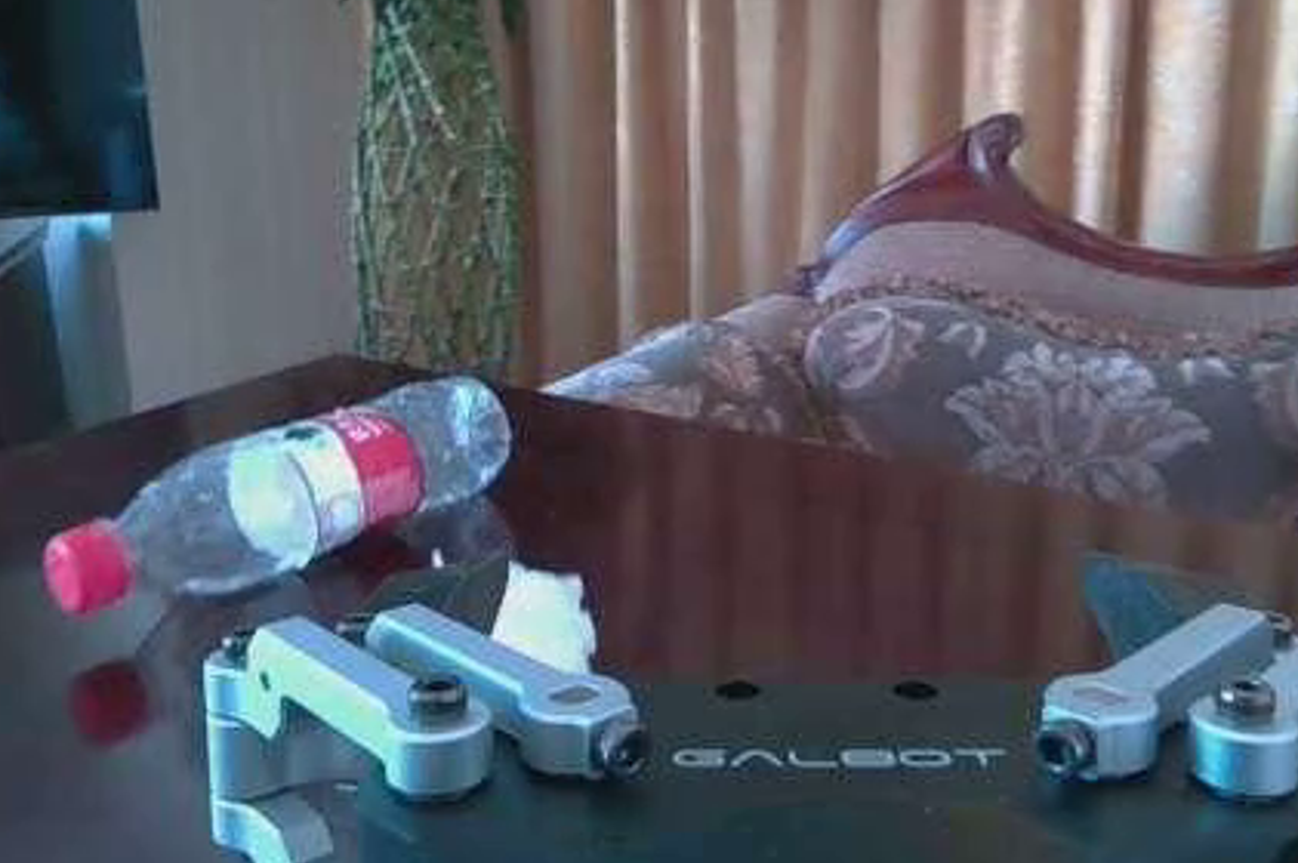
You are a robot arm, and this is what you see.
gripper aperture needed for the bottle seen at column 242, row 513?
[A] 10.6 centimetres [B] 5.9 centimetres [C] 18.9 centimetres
B
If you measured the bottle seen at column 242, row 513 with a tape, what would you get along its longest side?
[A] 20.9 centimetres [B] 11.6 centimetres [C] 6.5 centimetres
A
